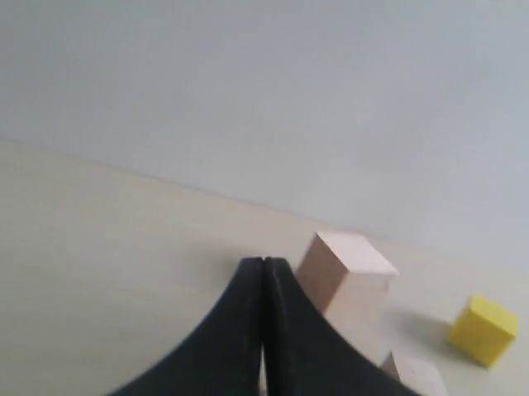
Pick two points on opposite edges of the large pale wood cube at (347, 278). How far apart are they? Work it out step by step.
True span ≈ 11.0 cm
Edge pixels: (311, 242), (375, 307)
Span in pixels = √((375 - 311)² + (307 - 242)²) = 91 px
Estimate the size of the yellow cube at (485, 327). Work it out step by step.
True span ≈ 7.9 cm
Edge pixels: (469, 354), (500, 306)
Span in pixels = √((500 - 469)² + (354 - 306)²) = 57 px
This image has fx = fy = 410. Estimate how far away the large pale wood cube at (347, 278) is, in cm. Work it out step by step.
Depth = focal length · true span / span in pixels = 410 · 11.0 / 91 = 49.6 cm
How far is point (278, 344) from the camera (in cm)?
7.6
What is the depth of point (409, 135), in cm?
69.1
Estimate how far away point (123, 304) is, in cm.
40.2
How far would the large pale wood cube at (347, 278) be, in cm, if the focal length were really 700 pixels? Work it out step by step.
Depth = focal length · true span / span in pixels = 700 · 11.0 / 91 = 84.6 cm
